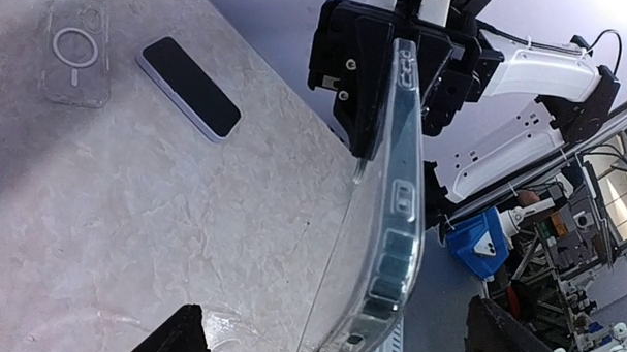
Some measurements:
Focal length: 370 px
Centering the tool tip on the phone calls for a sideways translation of 19 centimetres left.
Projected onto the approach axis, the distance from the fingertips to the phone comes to 34 centimetres.
